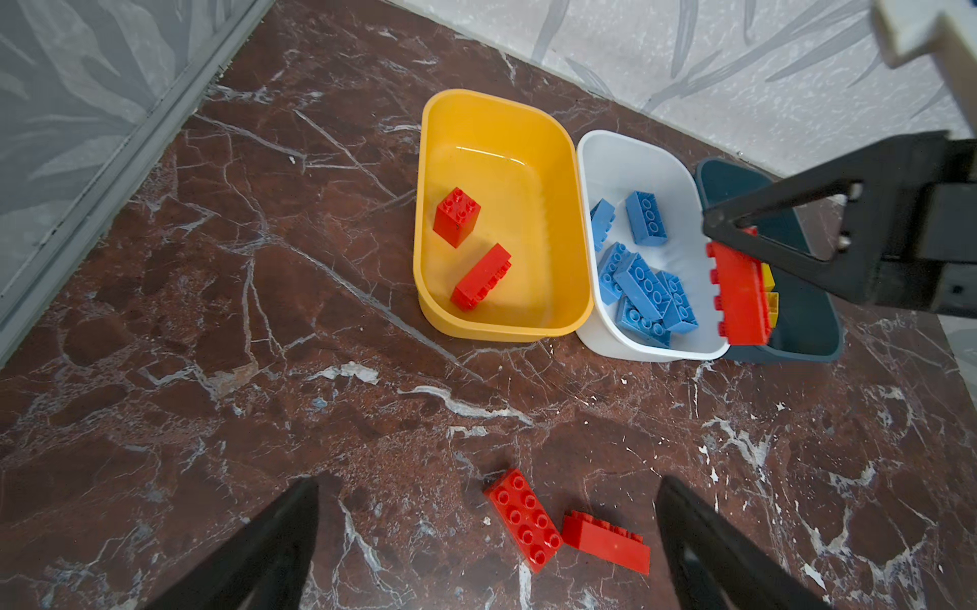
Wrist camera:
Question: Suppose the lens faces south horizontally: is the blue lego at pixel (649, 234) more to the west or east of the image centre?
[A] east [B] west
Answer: B

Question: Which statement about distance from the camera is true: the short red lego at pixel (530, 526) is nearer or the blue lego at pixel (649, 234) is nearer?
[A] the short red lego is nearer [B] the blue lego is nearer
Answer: A

